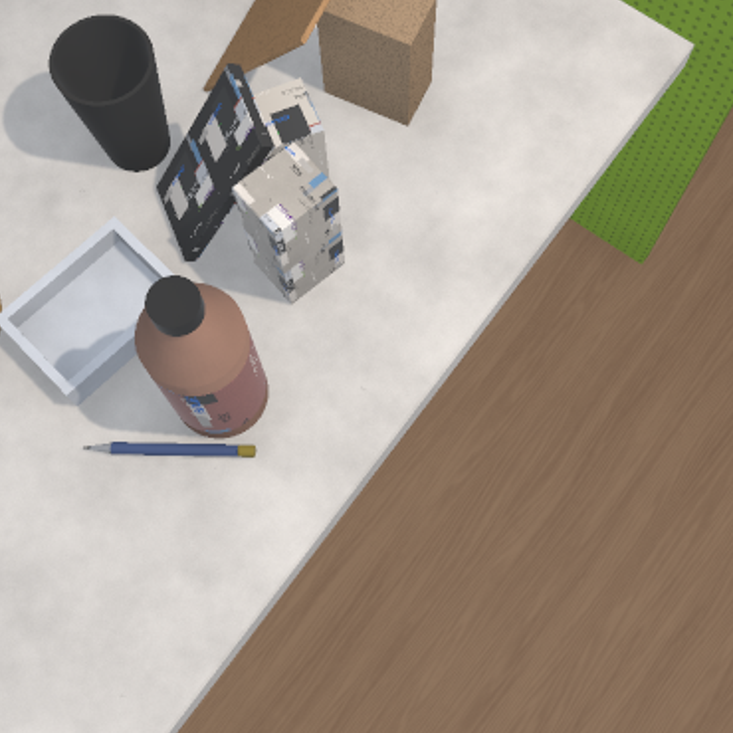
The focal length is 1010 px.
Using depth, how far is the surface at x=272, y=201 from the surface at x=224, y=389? 12 centimeters
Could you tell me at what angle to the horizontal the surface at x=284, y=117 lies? 0 degrees
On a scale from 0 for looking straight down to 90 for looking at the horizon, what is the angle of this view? 19 degrees
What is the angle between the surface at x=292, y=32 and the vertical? 41 degrees
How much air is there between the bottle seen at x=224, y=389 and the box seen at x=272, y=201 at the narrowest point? 5 centimeters
